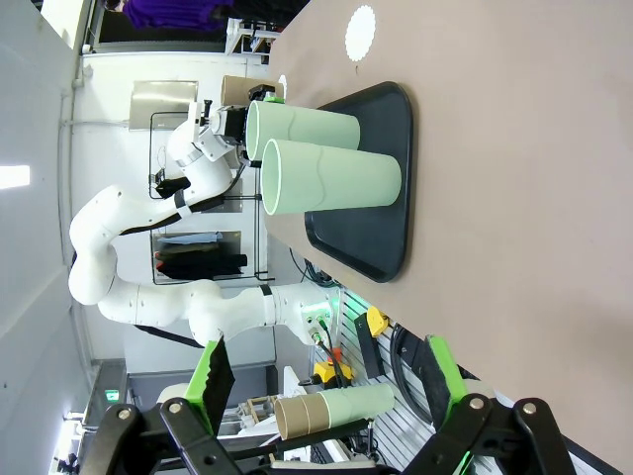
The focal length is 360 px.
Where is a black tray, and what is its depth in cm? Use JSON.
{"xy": [366, 237], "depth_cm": 52.0}
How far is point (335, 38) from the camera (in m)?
0.579
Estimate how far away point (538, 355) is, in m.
0.254
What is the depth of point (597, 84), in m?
0.185
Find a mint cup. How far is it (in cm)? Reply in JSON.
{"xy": [307, 177], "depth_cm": 37.4}
